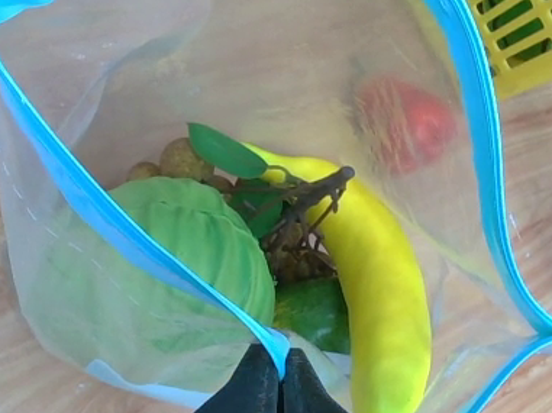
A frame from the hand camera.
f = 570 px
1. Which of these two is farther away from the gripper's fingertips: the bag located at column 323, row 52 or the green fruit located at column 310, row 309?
The bag.
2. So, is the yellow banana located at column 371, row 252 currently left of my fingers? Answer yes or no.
No.
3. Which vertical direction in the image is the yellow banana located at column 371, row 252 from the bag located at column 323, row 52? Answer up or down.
Down.
